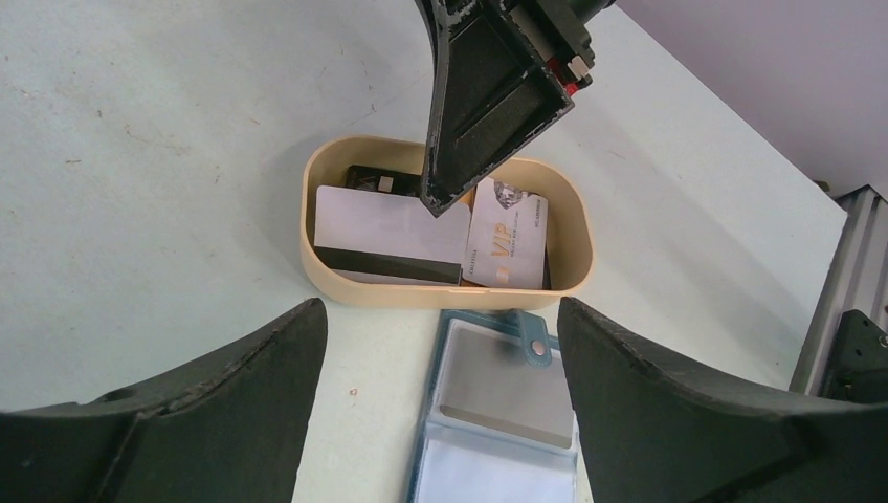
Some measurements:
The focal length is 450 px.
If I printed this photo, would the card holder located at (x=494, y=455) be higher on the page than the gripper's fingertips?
no

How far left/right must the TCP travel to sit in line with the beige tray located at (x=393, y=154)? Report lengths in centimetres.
3.3 to the left

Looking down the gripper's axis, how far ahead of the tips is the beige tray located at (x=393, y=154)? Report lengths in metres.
0.156

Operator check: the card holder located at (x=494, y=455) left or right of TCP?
right

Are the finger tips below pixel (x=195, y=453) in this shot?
no

